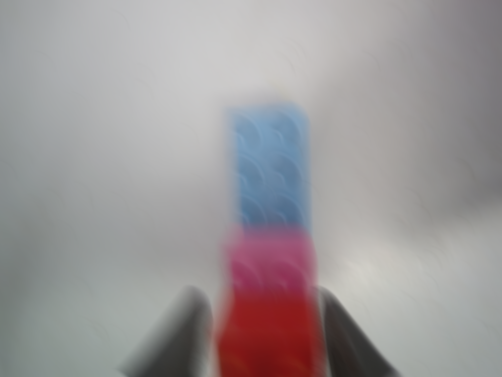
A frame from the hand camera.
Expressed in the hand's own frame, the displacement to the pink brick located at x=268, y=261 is 1 millimetre right, 30 millimetres up and 5 millimetres back.
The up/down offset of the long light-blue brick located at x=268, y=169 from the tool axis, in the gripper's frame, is 53 millimetres up.
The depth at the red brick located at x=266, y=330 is 65 millimetres.
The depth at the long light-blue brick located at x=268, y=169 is 91 millimetres.
